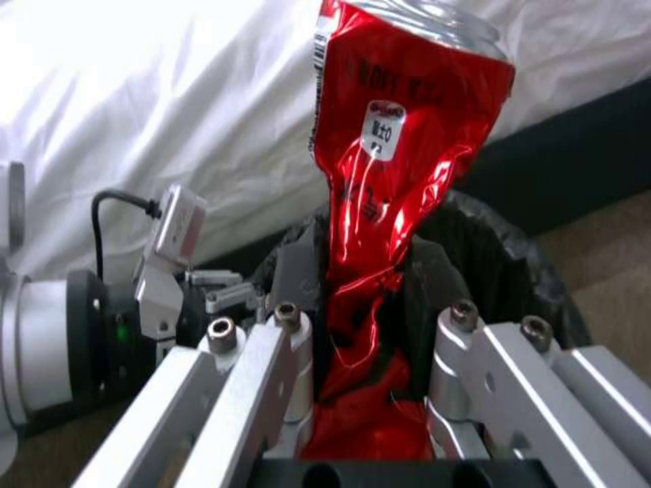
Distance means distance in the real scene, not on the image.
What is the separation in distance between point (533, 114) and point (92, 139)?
1.446 feet

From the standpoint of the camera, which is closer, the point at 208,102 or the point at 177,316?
the point at 177,316

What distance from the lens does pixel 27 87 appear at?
0.294 m

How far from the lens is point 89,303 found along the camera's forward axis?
20.3cm

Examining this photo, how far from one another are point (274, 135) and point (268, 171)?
0.031 m

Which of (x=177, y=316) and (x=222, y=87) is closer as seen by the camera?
(x=177, y=316)

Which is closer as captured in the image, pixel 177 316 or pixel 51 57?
pixel 177 316

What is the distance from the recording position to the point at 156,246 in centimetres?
22.5

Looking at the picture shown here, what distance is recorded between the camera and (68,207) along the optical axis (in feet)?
1.023

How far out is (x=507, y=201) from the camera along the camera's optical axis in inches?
17.74

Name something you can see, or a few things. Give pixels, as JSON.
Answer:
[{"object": "can", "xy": [394, 204]}]

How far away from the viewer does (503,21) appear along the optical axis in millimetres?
296

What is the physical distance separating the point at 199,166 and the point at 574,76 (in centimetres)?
38.2

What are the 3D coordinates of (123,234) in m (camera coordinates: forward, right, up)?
(0.333, -0.206, 0.007)

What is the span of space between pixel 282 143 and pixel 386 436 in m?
0.247

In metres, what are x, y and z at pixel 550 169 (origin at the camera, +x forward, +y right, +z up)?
(0.426, 0.291, 0.072)

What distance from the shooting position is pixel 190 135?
0.976 feet

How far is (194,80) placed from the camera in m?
0.284
